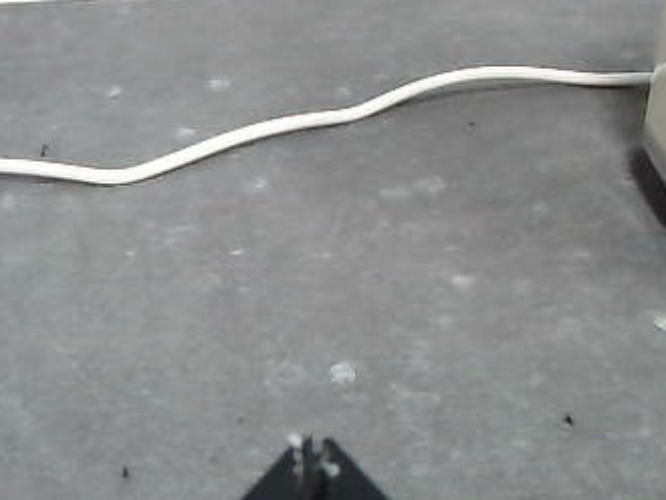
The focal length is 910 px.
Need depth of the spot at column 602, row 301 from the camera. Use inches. 14.2 in
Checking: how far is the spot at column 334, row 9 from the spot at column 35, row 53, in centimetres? 21.9 cm
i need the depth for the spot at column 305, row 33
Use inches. 25.7 in
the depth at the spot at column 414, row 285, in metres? 0.377 m
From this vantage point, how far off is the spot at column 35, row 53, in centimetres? 63.9 cm
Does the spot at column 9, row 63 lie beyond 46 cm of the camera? yes
